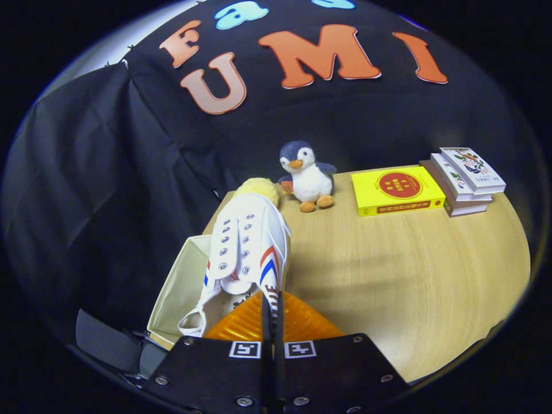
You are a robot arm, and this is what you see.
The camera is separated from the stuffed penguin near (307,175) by 528mm.
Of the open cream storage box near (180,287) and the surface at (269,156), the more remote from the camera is the surface at (269,156).
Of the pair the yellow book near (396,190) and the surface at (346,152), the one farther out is the surface at (346,152).
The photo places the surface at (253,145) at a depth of 848mm.
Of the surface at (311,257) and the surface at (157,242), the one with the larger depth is the surface at (157,242).
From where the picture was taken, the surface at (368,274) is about 341mm away.
